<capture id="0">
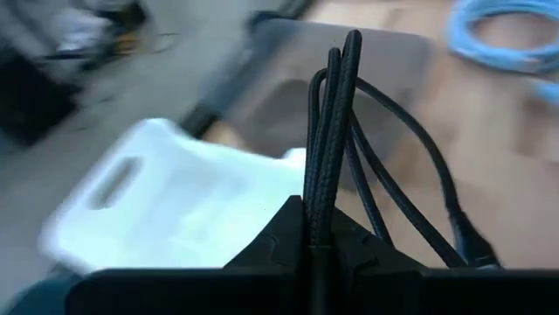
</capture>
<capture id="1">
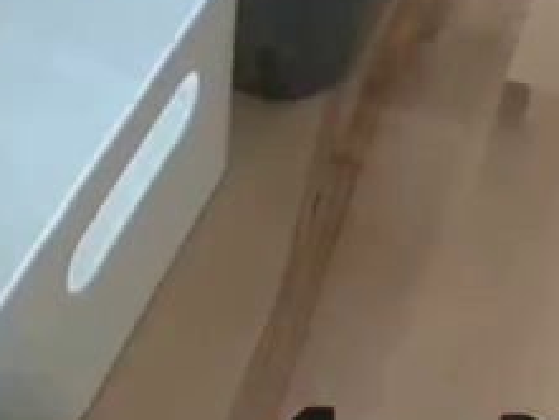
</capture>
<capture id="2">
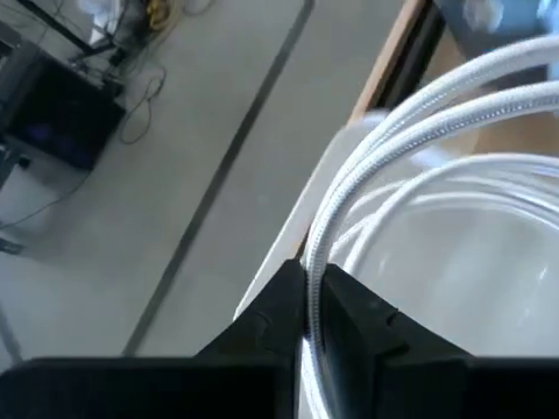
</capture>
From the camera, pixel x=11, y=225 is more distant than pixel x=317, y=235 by 249 cm.
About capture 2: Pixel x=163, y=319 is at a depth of 151 cm.
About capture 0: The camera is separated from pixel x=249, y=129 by 36 cm.
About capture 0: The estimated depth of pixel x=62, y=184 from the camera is 173 cm.
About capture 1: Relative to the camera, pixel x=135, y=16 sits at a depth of 24 cm.
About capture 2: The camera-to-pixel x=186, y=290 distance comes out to 150 cm.
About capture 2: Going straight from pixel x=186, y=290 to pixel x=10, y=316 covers 139 cm.
